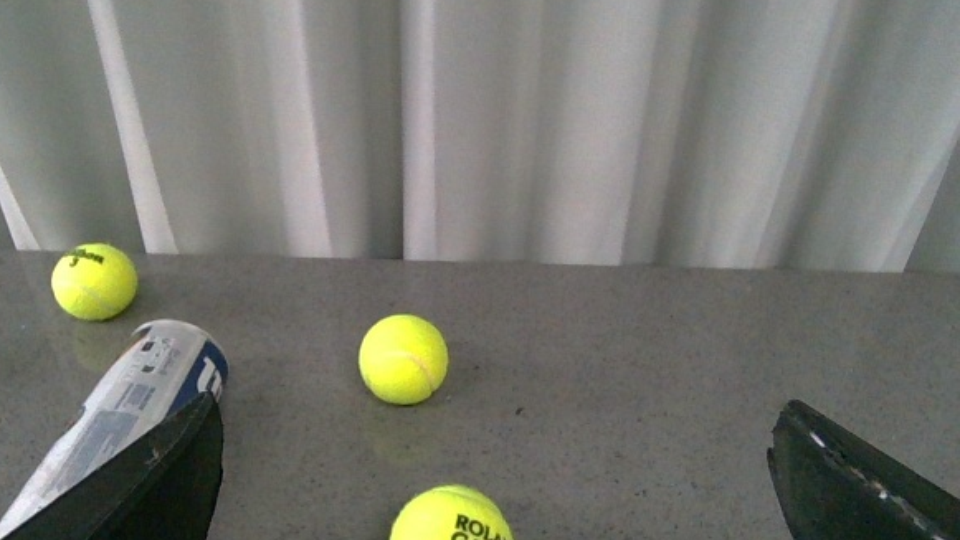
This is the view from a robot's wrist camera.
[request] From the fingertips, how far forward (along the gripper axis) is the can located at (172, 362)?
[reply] 10.6 in
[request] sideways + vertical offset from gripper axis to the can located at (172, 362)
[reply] left by 7.1 in; down by 8.0 in
